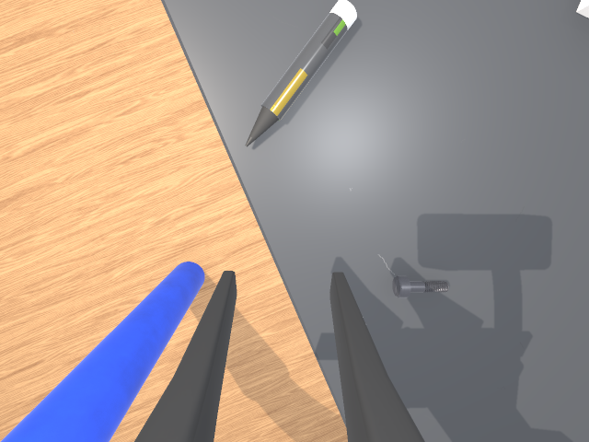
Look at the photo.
From the lens, the bolt near (406, 286) is about 21.3cm away.
Looking through the camera, the marker near (304, 67) is about 18.8cm away.
Straight-line distance, the marker near (304, 67) to the bolt near (406, 286): 15.6cm.
As for point (476, 45) and point (46, 190), the farther away is point (46, 190).
Seen from the camera, of point (317, 315) and point (6, 178) the further one is point (6, 178).
Point (10, 118) appears at a camera distance of 79.7cm.
In camera coordinates, point (290, 304) has a depth of 93.2cm.
From where the picture was taken, point (71, 216) is about 84.3cm away.
